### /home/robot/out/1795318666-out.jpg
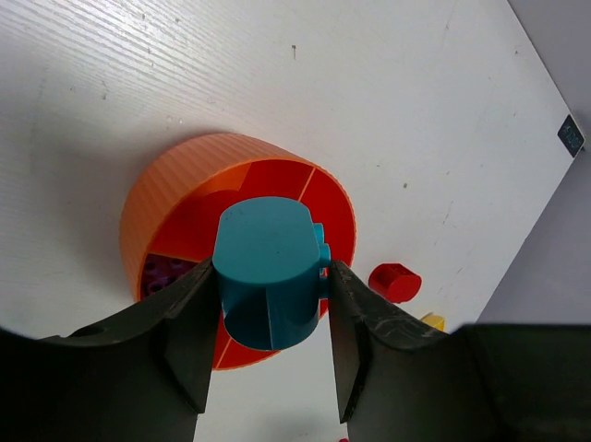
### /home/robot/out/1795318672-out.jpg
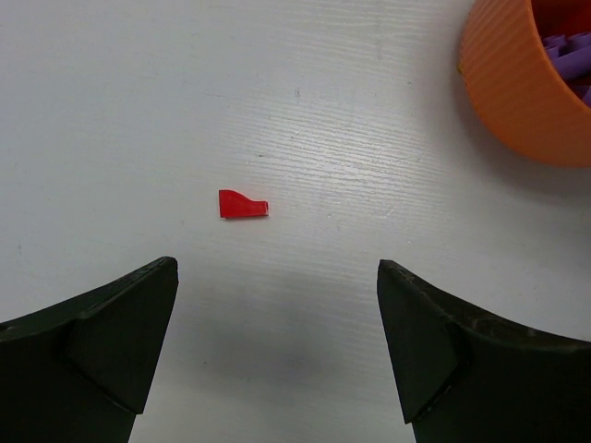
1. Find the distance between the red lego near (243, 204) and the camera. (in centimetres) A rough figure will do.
25 centimetres
